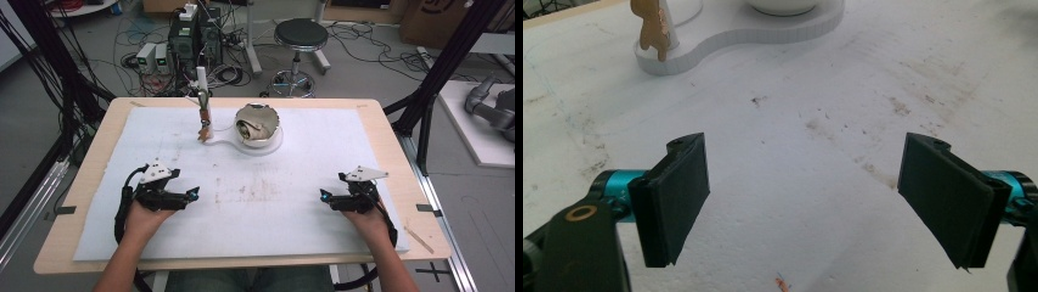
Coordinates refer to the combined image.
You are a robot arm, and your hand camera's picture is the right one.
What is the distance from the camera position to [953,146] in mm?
188

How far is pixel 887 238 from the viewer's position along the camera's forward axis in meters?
0.145

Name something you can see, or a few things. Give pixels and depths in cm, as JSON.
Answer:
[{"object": "holder", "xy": [653, 28], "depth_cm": 19.1}]

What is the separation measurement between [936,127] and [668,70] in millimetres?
223

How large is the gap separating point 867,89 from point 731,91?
0.377ft

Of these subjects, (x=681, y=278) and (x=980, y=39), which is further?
(x=980, y=39)

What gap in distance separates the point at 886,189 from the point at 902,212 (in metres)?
0.016

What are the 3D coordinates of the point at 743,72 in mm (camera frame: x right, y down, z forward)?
(-33, -65, 235)

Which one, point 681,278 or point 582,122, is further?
point 582,122

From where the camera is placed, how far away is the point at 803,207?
0.156m

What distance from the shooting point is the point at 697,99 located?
21.2cm

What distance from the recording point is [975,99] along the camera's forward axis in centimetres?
22.1

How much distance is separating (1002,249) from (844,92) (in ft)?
0.473

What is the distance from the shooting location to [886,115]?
205 mm

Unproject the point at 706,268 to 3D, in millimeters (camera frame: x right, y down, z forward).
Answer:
(-38, 62, 134)

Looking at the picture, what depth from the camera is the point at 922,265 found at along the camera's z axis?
13.7 centimetres

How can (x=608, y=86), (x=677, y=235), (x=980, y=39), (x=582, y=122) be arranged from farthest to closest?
(x=980, y=39)
(x=608, y=86)
(x=582, y=122)
(x=677, y=235)

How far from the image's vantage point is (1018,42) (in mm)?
283
